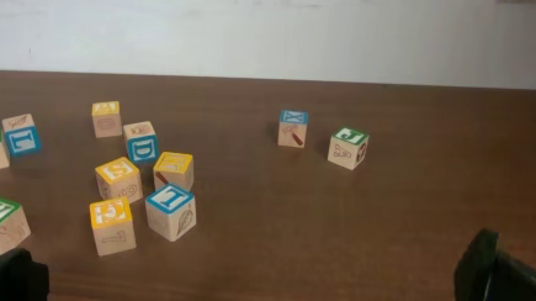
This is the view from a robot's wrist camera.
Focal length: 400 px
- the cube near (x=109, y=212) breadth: 0.030 m.
